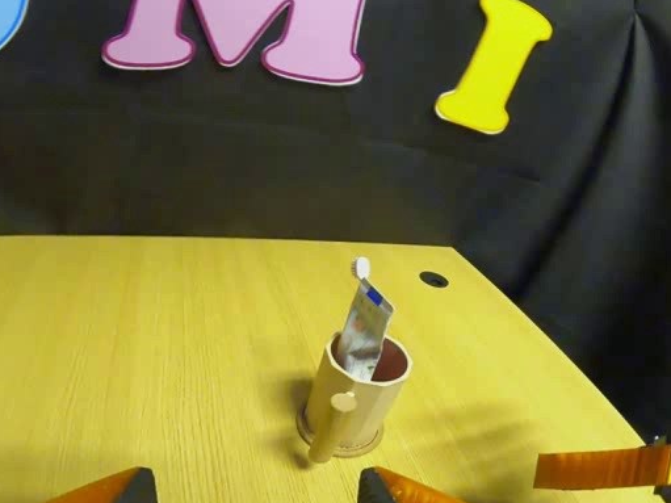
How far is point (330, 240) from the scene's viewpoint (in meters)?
0.765

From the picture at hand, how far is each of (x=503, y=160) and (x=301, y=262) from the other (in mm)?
444

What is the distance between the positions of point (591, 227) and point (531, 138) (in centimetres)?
28.4

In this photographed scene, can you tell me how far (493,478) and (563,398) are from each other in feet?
0.707

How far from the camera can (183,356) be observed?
425 millimetres

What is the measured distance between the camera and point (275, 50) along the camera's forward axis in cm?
51.3

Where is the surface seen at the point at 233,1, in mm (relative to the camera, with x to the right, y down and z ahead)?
(-113, -375, 449)

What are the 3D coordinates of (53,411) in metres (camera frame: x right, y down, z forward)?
(-0.260, 0.167, 0.301)

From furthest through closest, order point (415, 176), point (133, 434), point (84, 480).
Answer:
point (415, 176) → point (133, 434) → point (84, 480)

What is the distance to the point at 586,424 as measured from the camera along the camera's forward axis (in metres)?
0.457

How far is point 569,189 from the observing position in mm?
843

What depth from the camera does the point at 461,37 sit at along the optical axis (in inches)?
22.99

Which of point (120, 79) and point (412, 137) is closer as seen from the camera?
point (120, 79)

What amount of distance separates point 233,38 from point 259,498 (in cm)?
59.3

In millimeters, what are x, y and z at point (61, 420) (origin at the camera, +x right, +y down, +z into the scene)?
(-248, 174, 296)

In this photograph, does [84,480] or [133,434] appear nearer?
[84,480]

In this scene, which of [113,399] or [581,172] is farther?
[581,172]

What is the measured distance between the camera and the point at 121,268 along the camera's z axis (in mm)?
546

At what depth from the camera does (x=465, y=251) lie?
2.821 ft

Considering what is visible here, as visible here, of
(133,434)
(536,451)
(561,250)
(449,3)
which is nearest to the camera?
(133,434)

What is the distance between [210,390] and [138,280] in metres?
0.237

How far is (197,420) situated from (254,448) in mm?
63

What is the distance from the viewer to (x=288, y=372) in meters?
0.446
